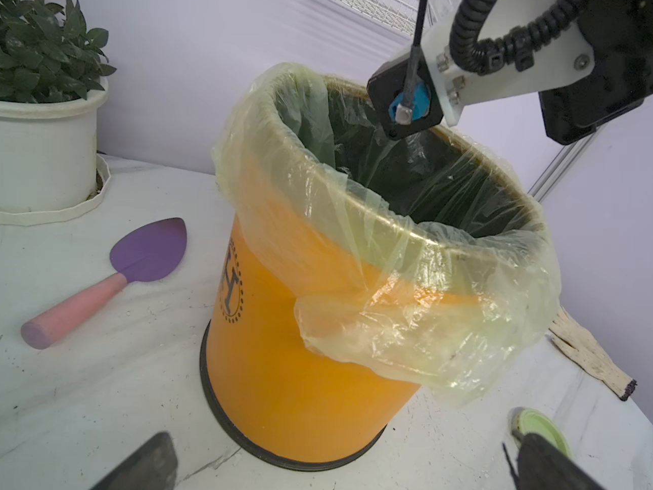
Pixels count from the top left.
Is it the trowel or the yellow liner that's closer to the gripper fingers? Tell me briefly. Should be the yellow liner.
